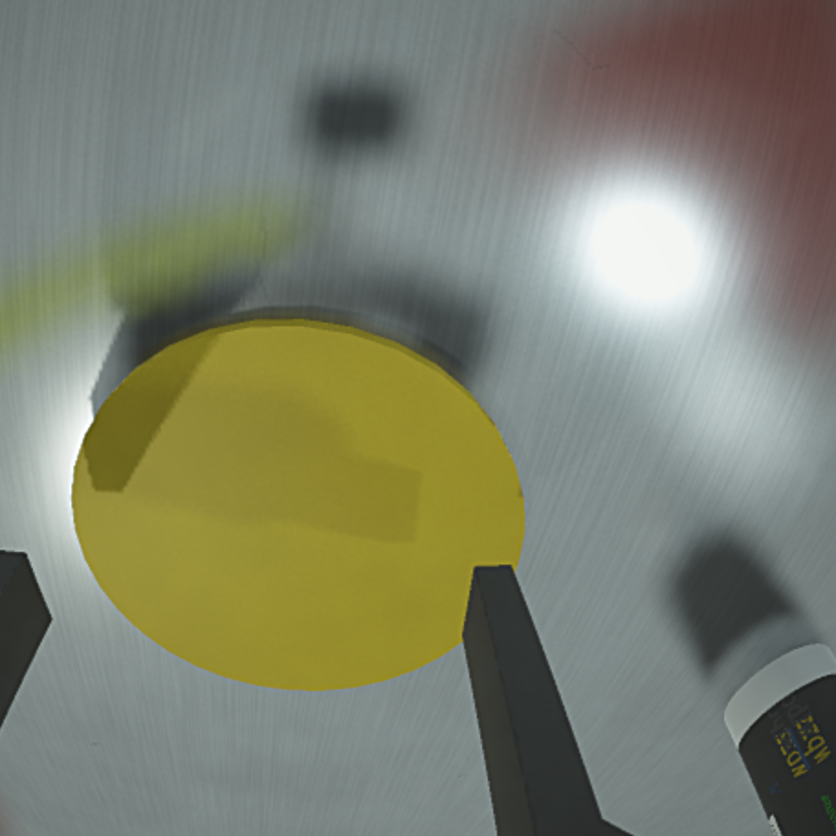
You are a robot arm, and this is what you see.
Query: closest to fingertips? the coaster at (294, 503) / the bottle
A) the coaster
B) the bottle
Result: A
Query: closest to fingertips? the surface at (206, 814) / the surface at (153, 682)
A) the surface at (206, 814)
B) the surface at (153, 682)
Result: B
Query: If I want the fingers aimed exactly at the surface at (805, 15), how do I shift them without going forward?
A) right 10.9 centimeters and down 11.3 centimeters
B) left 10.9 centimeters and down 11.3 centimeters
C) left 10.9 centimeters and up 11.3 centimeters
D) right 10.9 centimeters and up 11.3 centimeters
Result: D
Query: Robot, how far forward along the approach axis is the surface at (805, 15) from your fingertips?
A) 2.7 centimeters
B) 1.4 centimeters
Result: A
